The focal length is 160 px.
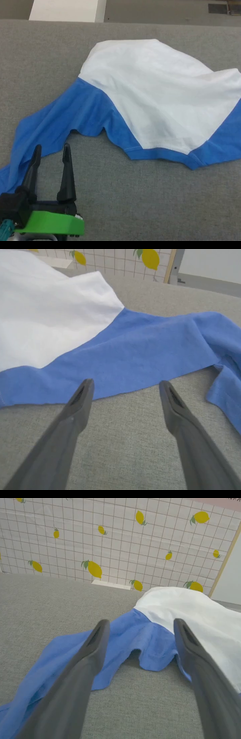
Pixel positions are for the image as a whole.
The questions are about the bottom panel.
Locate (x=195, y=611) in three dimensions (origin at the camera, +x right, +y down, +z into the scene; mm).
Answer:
(139, -13, 293)

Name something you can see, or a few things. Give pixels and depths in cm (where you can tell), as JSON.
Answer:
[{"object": "lemon-print screen", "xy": [109, 541], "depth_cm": 82.5}, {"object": "sleeve", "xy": [62, 665]}]

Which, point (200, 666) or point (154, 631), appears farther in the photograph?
point (154, 631)

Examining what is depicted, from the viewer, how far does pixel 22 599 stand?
339mm

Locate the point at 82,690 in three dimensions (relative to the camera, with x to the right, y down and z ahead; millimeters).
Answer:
(-16, 31, 71)

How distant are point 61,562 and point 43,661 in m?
0.85

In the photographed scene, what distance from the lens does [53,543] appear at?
877mm

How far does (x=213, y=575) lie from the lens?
83.4 cm

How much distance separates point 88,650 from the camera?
83mm

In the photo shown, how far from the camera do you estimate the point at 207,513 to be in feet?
2.24

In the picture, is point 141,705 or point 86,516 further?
point 86,516

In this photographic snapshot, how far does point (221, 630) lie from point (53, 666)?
0.24m

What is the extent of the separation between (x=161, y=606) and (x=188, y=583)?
671 millimetres

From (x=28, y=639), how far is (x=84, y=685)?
0.708 ft

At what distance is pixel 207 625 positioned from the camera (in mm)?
261

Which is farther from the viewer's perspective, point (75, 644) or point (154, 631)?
point (154, 631)

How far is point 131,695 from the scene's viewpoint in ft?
0.65

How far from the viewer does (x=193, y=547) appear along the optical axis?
772mm
